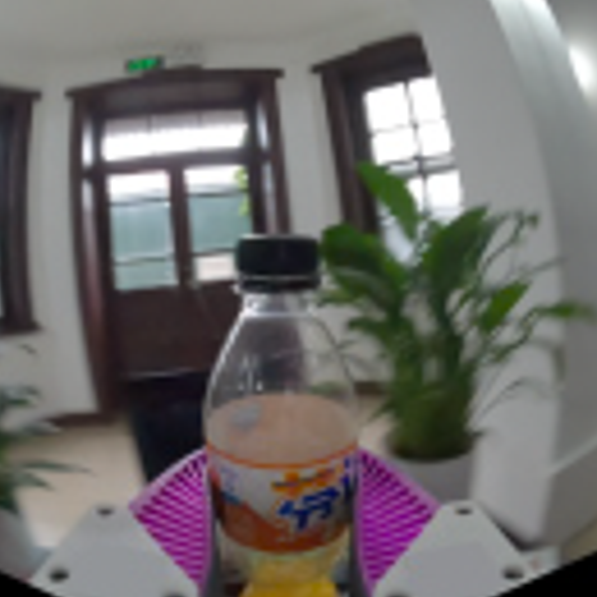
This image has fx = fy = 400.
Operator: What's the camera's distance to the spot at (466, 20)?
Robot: 1059 mm.
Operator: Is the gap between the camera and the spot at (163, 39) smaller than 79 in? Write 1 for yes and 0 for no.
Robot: 0
